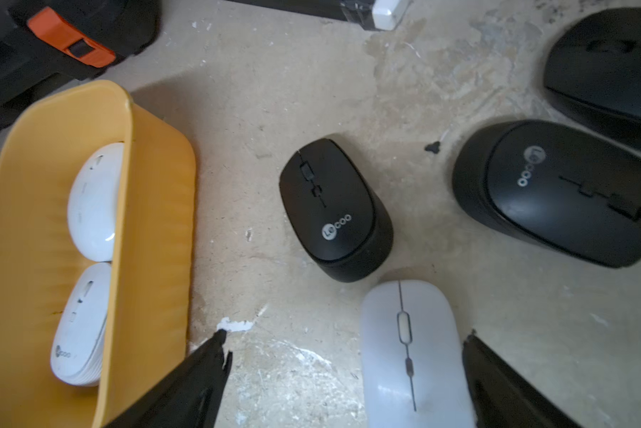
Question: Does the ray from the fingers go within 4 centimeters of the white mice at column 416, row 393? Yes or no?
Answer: no

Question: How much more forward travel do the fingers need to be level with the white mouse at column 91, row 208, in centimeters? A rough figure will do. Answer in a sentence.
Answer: The approach-axis offset between the TCP and the white mouse at column 91, row 208 is 13 centimeters.

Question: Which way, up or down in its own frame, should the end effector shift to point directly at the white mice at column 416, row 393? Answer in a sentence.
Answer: In the tool frame, pointing straight at the white mice at column 416, row 393 requires the gripper to move down.

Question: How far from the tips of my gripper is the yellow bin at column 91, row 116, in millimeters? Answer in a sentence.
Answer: The yellow bin at column 91, row 116 lies roughly 285 millimeters from the fingertips.

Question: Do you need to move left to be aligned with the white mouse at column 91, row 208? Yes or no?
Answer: yes

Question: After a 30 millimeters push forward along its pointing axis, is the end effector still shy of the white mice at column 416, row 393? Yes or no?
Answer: no

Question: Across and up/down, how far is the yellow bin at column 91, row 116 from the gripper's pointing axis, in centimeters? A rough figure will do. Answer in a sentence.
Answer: To center the yellow bin at column 91, row 116 on the tool axis, the gripper moves 22 centimeters left and 6 centimeters up.

